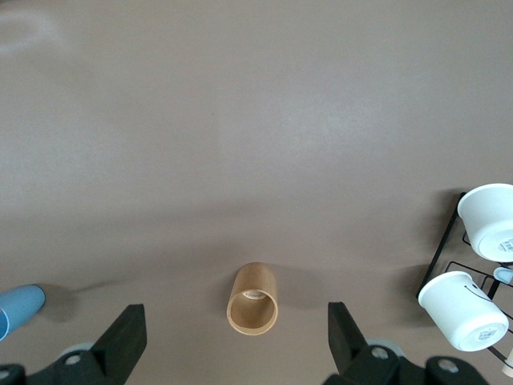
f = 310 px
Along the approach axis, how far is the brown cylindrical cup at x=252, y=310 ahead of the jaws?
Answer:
37.7 centimeters
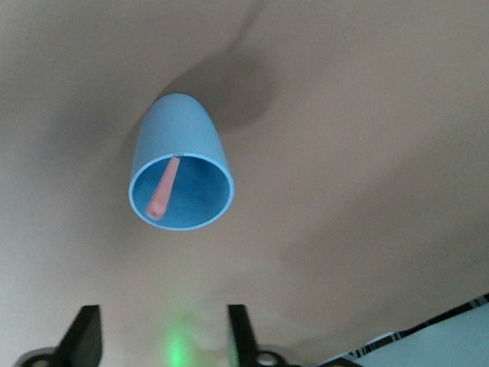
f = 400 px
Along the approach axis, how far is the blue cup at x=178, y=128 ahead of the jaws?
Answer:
14.1 centimeters
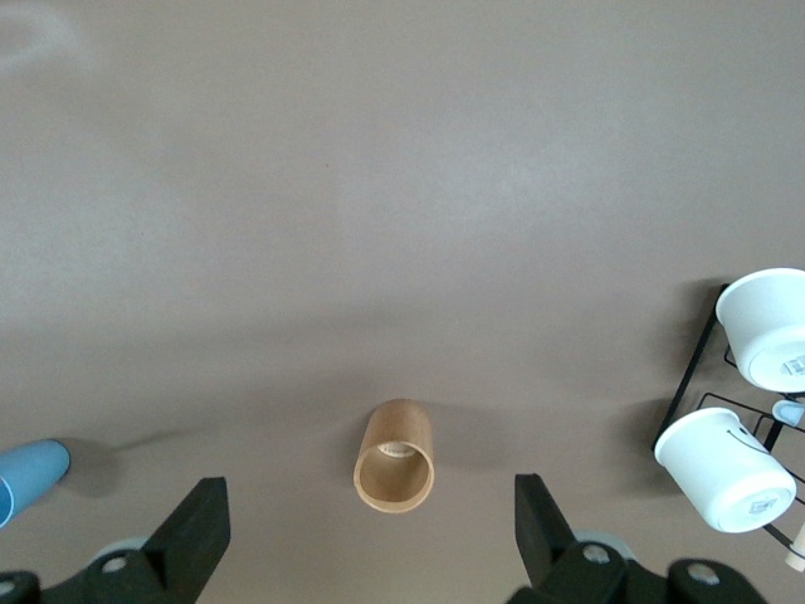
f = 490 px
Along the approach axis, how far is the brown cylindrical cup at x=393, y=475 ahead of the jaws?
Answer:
37.7 centimeters
